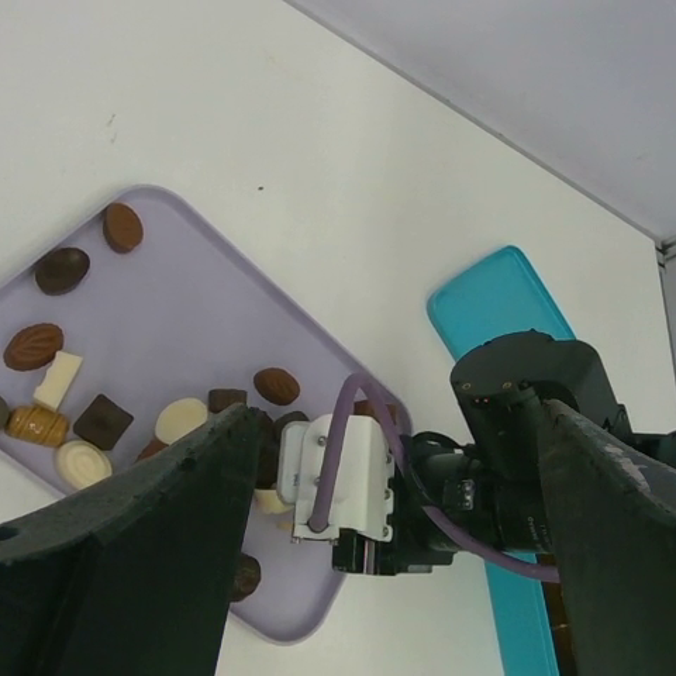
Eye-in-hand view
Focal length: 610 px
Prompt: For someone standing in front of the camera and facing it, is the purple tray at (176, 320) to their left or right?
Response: right

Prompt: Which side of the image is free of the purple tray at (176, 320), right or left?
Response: right

